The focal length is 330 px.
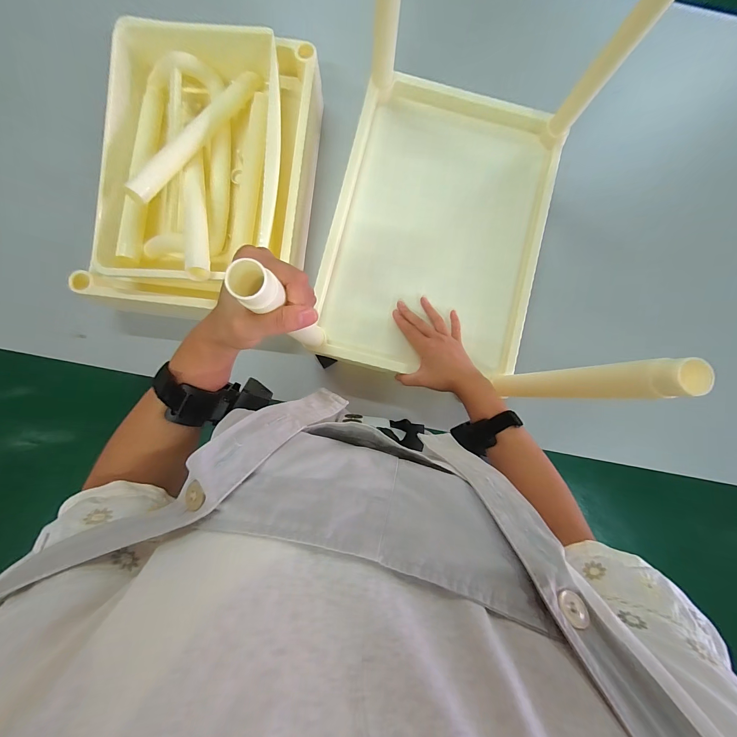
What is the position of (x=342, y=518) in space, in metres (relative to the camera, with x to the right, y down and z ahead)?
(-0.016, 0.092, 0.202)

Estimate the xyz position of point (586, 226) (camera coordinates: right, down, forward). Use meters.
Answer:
(0.730, -0.474, 1.101)

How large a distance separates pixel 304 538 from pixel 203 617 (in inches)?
2.23

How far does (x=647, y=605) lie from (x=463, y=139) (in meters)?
0.656

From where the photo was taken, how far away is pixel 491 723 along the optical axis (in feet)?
0.452

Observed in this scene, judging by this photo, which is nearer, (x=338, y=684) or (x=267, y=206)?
(x=338, y=684)

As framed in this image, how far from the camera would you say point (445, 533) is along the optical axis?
0.670 feet

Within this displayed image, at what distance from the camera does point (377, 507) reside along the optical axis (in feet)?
0.702

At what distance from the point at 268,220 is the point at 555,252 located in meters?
1.106

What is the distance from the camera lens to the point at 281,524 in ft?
0.638

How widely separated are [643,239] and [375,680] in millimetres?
1282

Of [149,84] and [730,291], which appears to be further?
[730,291]

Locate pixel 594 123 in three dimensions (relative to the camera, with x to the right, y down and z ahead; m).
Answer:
(0.684, -0.739, 0.996)

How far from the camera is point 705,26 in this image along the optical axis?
29.55 inches

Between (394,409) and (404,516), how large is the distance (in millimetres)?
428

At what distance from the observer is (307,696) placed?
0.136 m

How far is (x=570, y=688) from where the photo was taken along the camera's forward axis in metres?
0.154

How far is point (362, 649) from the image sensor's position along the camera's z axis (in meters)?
0.152

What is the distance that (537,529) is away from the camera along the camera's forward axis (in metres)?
0.211

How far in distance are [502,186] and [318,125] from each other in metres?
0.359

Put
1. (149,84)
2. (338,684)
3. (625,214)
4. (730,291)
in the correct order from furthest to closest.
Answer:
(625,214) > (730,291) > (149,84) > (338,684)

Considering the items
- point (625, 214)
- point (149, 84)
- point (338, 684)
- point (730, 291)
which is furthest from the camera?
point (625, 214)

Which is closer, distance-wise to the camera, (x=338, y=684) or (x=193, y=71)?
(x=338, y=684)
